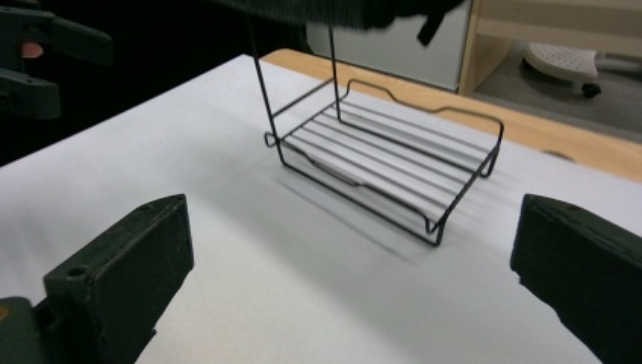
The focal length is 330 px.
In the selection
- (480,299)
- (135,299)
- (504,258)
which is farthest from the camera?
(504,258)

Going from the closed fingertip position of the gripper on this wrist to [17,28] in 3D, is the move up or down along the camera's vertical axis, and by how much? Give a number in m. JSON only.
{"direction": "up", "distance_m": 0.119}

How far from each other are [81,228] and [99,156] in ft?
0.444

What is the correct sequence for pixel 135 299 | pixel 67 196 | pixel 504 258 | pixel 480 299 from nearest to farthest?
pixel 135 299 < pixel 480 299 < pixel 504 258 < pixel 67 196

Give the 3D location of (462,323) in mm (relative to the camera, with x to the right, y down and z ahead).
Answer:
(102, 100, 232)

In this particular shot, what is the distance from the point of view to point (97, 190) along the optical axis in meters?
0.391

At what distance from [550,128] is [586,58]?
1.426 meters

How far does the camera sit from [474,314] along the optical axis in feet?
0.773

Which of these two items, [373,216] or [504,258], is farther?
[373,216]

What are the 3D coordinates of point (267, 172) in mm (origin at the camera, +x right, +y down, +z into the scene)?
(-61, -12, 380)

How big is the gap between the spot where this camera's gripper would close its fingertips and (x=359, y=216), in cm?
20.7

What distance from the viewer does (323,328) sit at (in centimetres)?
24.2

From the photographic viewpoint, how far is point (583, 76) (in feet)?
4.495

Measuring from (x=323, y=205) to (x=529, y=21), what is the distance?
1259 millimetres

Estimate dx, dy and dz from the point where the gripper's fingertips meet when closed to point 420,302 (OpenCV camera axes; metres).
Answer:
(0.067, 0.082, 0.135)

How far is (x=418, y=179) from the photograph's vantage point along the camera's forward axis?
1.118 feet

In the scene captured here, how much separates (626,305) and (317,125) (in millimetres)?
393

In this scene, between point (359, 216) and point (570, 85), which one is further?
point (570, 85)

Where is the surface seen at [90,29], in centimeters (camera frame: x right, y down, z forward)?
(-18.5, -12.4, 26.3)

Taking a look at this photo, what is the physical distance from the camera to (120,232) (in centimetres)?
6.9

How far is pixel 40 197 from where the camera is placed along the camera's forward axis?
39.1cm

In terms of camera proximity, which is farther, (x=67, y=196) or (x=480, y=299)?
(x=67, y=196)

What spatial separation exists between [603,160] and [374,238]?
27.5cm

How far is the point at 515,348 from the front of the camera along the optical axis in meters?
0.216

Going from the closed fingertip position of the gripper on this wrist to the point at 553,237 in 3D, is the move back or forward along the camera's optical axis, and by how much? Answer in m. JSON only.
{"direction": "back", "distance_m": 0.035}

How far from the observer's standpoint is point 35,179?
16.53 inches

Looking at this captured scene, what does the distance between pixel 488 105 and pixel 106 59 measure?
449mm
